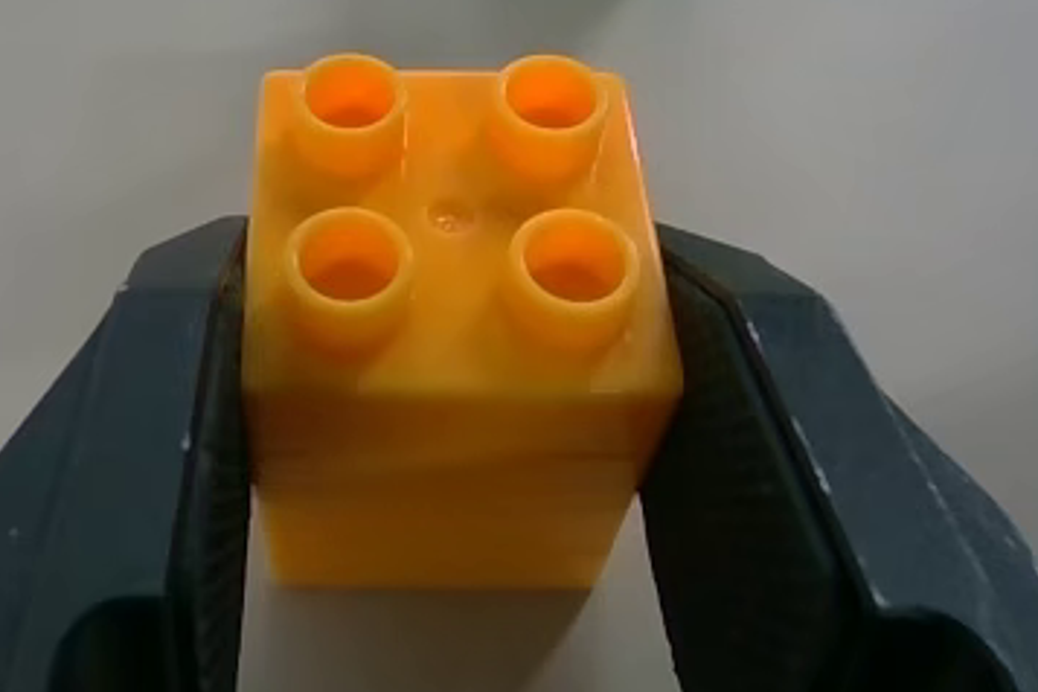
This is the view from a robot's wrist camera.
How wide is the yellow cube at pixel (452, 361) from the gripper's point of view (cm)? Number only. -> 3.0
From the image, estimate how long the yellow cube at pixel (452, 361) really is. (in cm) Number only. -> 4.5
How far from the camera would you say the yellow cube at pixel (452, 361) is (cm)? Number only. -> 7.9
